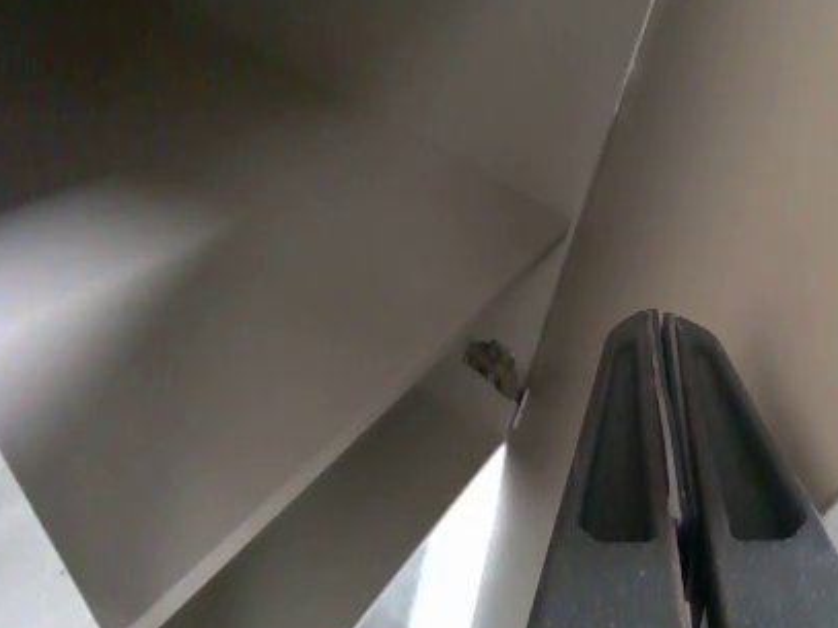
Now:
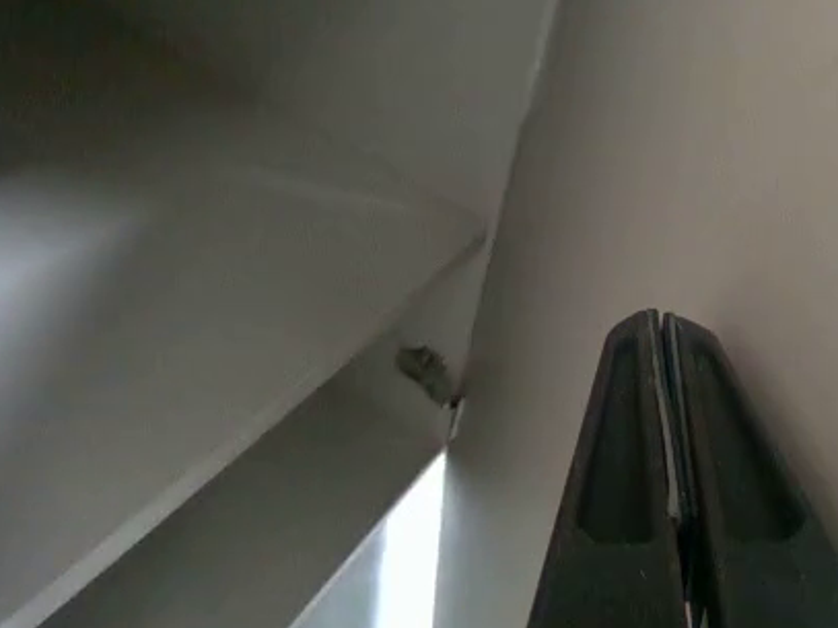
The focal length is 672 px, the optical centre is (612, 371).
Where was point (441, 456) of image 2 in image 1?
[502, 449]
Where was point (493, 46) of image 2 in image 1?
[587, 52]
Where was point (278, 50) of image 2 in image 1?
[373, 54]
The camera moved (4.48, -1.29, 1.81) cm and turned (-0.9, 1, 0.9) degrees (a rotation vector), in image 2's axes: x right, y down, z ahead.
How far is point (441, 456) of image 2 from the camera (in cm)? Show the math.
Same point in image 1: (502, 449)
Lens distortion: small
Corrected for the turn = (502, 449) rotated by (0.9, -1, -0.9) degrees = (491, 440)
Shift in x = 491 - 441 = 50 px
Pixels from centre = 491 - 612 = -121 px
Depth = (focal length × move right - pixels from centre × move ahead) / shift = (672 × 4.48 - (-121) × 1.81) / 50 = (3010.56 - (-219.01)) / 50 = 3229.57 / 50 = 64.6 cm
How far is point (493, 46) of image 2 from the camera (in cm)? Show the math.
Same point in image 1: (587, 52)
Lens distortion: small
Corrected for the turn = (587, 52) rotated by (0.9, -1, -0.9) degrees = (570, 39)
Shift in x = 570 - 493 = 77 px
Pixels from centre = 570 - 612 = -42 px
Depth = (focal length × move right - pixels from centre × move ahead) / shift = (672 × 4.48 - (-42) × 1.81) / 77 = (3010.56 - (-76.02)) / 77 = 3086.58 / 77 = 40.1 cm
